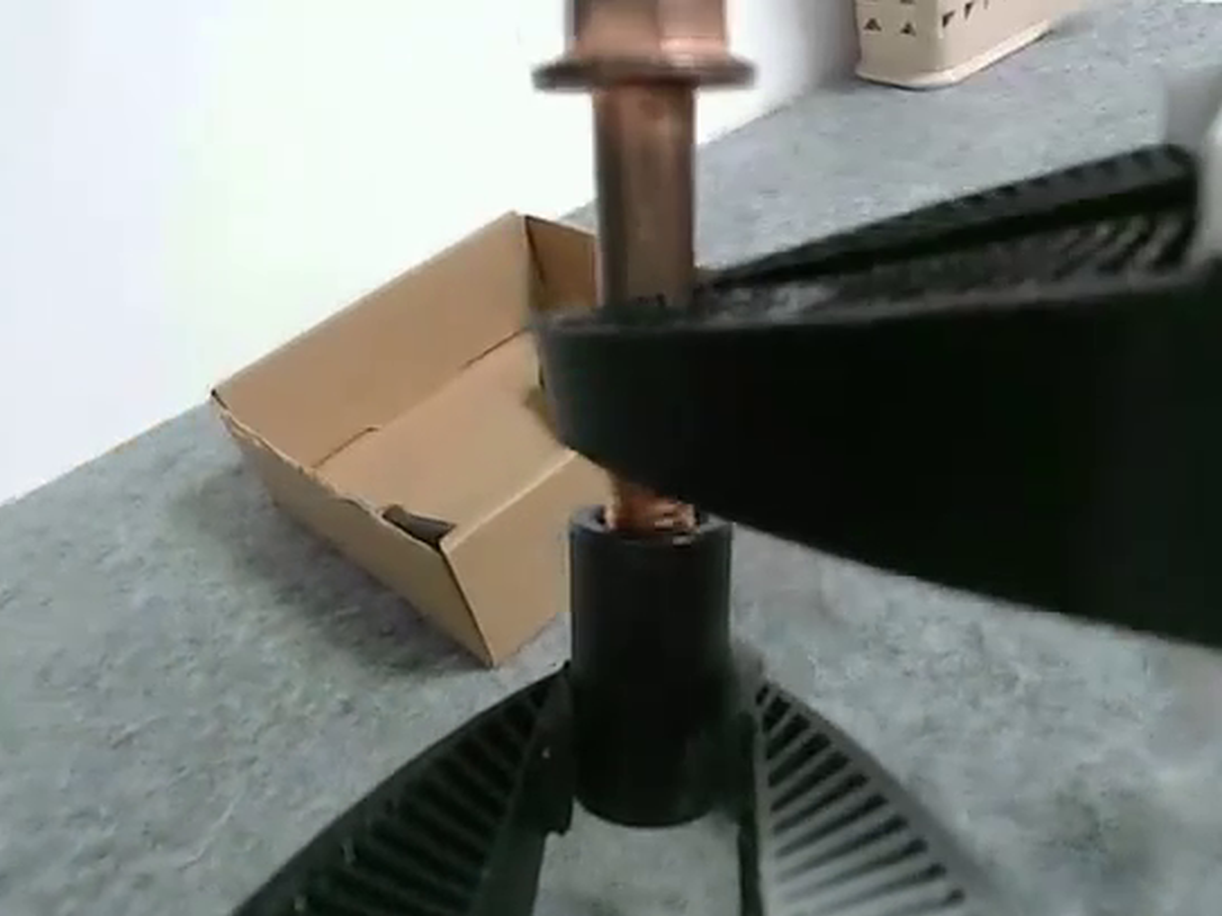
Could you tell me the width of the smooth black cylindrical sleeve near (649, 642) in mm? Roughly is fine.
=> approximately 19 mm
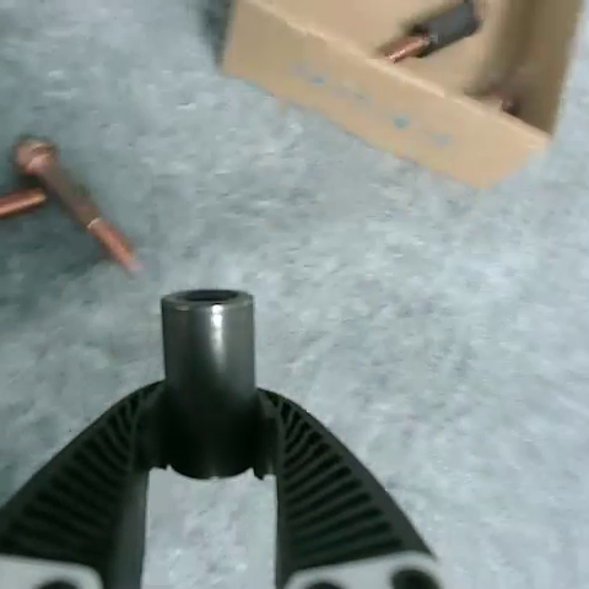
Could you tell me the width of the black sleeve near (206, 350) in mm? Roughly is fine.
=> approximately 18 mm
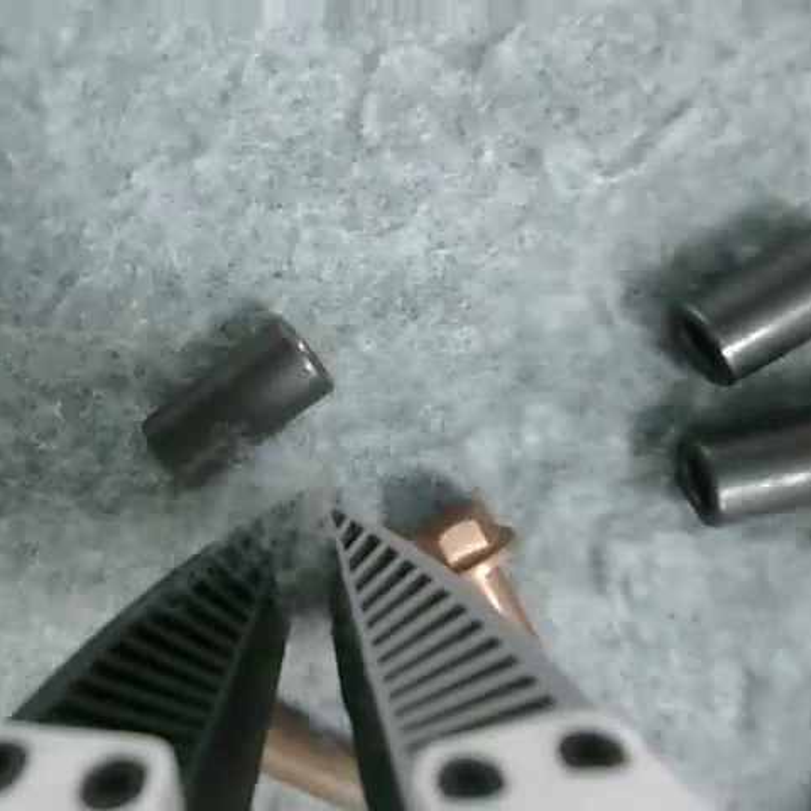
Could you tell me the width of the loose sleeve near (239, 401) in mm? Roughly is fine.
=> approximately 18 mm
